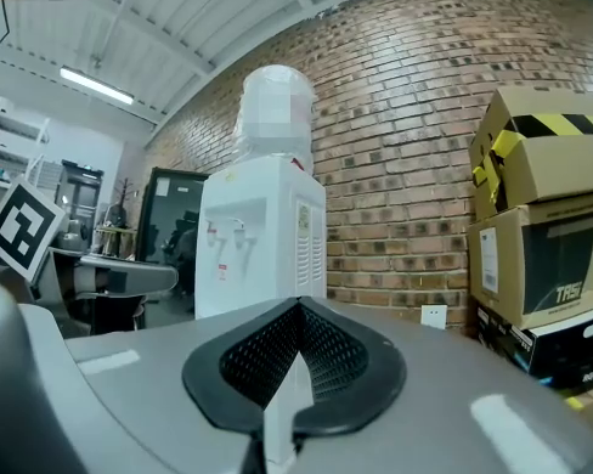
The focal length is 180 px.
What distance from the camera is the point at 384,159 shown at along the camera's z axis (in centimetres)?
63.6

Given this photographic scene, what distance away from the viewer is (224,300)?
480 millimetres

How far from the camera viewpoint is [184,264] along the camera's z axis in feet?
3.033

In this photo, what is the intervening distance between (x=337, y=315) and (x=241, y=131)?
583mm

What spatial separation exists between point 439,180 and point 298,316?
2.304 feet

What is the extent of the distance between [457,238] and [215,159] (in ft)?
4.875

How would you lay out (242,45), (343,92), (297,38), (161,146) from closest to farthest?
(343,92), (297,38), (242,45), (161,146)

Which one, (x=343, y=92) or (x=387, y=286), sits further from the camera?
(x=343, y=92)

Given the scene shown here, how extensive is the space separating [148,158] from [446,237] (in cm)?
379.0

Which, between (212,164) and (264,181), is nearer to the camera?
(264,181)

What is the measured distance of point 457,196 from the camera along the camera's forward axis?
0.500 metres

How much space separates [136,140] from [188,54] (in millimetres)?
2158

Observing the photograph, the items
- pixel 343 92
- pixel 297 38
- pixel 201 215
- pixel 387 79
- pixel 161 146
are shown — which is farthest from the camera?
pixel 161 146

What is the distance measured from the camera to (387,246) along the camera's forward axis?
63.3 centimetres

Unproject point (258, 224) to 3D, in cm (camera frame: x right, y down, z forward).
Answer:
(-9.2, -3.0, 43.5)

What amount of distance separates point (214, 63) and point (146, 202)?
7.268 ft

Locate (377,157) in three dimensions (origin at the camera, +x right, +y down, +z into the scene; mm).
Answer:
(326, -312, 652)

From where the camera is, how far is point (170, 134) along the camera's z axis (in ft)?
6.367

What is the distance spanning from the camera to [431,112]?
523mm

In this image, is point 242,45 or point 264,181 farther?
point 242,45

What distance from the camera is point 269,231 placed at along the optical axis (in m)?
0.378

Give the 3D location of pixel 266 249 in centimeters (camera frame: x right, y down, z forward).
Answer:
(-6.1, 2.7, 37.8)

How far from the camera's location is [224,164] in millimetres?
1163
